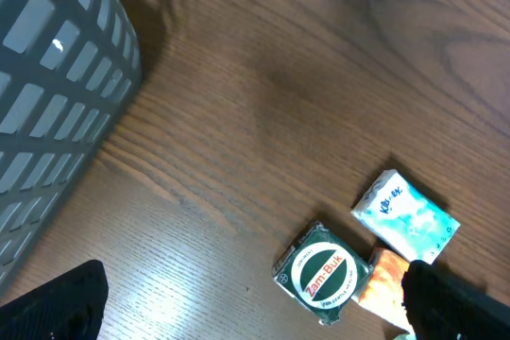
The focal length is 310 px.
Q1. right of the claw: the green Zam-Buk tin @ (x=320, y=272)?
A1. Yes.

Q2. remaining TCP advance to the green Zam-Buk tin @ (x=320, y=272)? Measure in cm.
A2. 12.5 cm along the approach axis.

